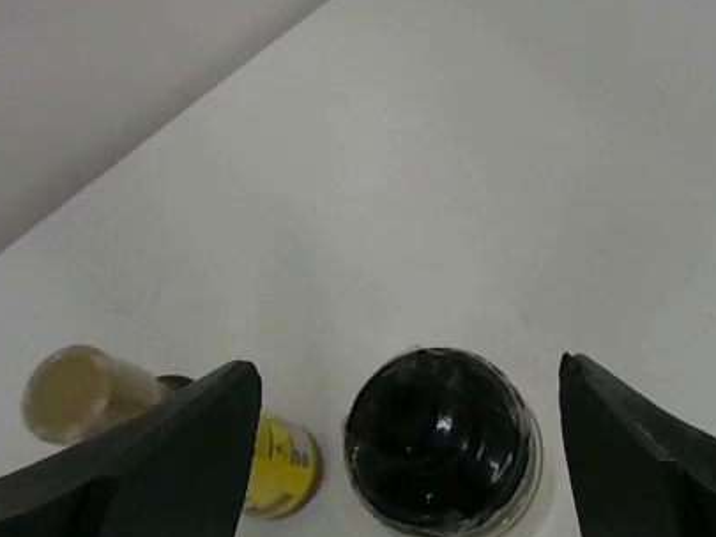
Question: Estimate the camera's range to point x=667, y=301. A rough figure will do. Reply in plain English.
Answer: Looks like 305 millimeters.

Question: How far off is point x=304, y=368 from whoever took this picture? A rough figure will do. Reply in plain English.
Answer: Close to 347 millimeters.

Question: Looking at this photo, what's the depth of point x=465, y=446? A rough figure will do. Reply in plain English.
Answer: The camera is 188 millimeters from point x=465, y=446.

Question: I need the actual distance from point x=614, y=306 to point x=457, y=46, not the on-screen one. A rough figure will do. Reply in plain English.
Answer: 182 millimeters

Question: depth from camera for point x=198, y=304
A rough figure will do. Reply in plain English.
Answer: I'd say 382 millimeters.

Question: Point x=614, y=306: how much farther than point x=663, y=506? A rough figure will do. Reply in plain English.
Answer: Approximately 234 millimeters.

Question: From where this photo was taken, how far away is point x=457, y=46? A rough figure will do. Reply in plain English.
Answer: Maybe 402 millimeters.

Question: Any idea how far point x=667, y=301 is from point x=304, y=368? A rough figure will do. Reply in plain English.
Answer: Close to 175 millimeters.

